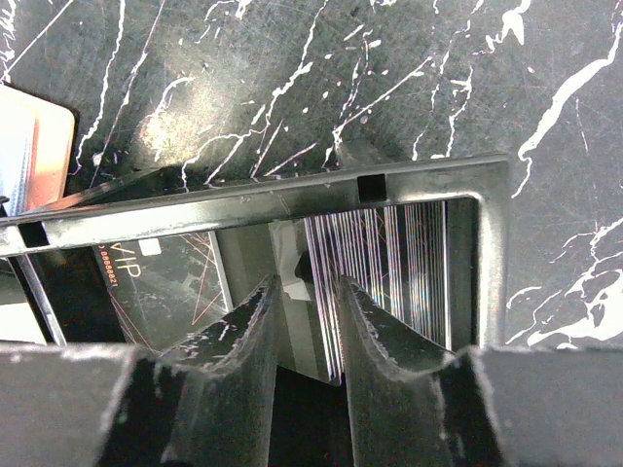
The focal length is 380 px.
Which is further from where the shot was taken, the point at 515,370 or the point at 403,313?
the point at 403,313

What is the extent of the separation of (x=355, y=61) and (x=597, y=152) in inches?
4.49

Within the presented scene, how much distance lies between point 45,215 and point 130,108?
0.082 meters

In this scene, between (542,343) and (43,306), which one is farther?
(542,343)

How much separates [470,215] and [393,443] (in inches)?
2.46

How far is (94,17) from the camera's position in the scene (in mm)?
152

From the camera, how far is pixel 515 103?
0.527 ft

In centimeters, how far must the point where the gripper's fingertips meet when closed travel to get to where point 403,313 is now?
4.0

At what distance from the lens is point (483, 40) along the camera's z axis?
6.01 inches

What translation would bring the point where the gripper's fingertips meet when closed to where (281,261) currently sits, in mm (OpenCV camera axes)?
(-13, -9, 21)

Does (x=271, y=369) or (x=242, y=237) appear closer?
(x=271, y=369)

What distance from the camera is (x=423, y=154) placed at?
0.168 meters

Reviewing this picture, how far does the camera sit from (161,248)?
172 mm

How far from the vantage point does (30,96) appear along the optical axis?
159 mm

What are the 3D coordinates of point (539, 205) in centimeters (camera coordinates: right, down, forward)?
(10.4, -1.5, 17.5)

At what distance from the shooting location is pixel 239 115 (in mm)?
164

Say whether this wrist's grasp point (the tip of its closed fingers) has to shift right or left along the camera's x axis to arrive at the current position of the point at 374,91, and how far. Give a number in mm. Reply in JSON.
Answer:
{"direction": "right", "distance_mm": 27}

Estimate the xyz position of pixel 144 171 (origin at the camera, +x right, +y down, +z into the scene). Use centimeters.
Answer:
(-7.5, -2.9, 16.6)

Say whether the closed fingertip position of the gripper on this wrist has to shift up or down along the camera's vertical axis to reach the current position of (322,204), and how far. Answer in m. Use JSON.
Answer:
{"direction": "up", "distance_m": 0.028}

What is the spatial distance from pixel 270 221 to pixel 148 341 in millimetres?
125

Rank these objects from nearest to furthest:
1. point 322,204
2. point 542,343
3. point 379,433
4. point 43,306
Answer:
point 379,433 < point 322,204 < point 43,306 < point 542,343

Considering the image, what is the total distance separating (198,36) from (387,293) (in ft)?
0.428

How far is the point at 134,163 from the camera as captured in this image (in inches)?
6.76

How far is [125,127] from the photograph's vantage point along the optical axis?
6.55 inches

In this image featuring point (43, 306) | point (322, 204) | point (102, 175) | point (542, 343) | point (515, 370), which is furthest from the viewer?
point (542, 343)

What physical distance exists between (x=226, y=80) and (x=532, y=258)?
0.164 meters

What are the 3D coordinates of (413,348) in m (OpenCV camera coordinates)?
(0.020, 0.023, 0.079)
